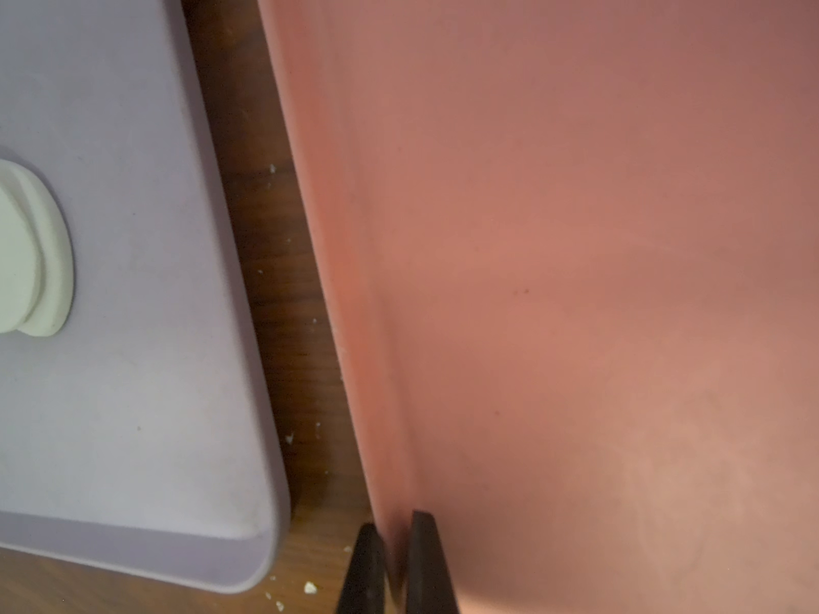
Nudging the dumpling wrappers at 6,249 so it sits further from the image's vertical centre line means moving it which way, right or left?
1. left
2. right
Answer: 1
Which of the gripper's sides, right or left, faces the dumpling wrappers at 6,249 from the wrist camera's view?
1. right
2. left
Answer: 2
